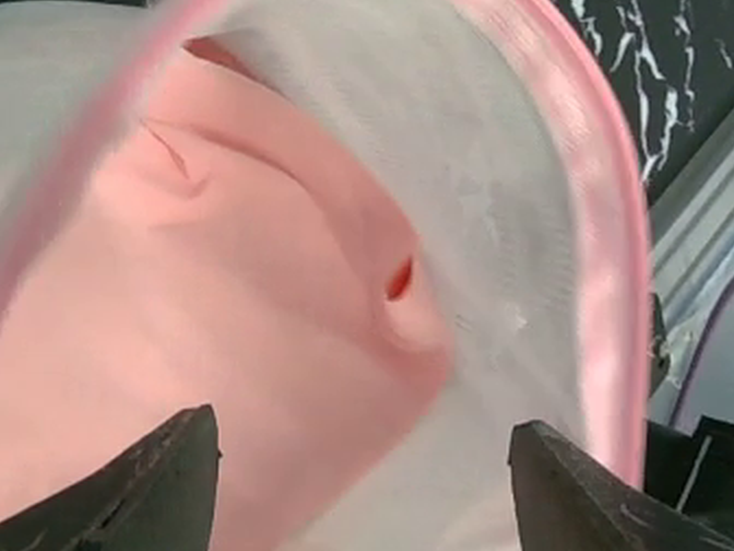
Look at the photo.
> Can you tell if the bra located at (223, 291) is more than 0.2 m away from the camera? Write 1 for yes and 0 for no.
1
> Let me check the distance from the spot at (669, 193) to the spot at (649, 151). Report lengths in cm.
4.6 cm
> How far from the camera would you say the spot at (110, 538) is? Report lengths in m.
That's 0.087 m.
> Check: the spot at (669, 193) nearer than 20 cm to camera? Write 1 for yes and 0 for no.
0
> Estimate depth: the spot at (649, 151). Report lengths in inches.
It's 18.0 in away.
